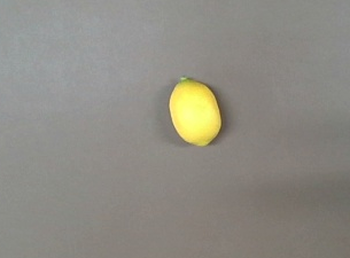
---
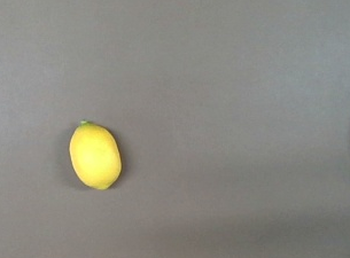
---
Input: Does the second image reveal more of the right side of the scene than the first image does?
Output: yes
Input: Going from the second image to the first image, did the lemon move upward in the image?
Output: yes
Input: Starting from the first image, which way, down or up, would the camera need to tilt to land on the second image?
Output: up
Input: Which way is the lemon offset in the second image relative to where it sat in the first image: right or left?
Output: left
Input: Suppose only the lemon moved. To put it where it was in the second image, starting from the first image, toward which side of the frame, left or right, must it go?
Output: left
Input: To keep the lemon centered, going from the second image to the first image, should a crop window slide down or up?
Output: up
